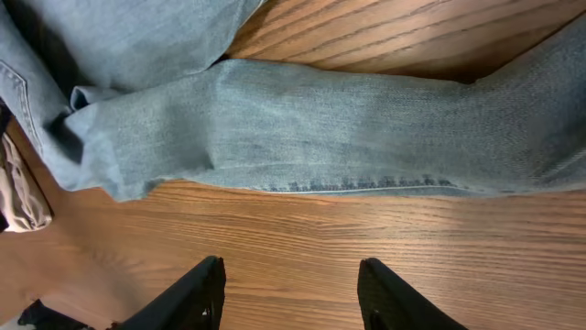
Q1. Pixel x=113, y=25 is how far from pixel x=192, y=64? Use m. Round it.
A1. 0.10m

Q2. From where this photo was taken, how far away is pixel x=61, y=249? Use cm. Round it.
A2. 60cm

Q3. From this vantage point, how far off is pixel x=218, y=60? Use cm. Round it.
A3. 24cm

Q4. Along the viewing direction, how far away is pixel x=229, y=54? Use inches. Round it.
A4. 9in

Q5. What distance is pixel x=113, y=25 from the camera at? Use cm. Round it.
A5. 28cm

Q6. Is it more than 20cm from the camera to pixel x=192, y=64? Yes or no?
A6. Yes

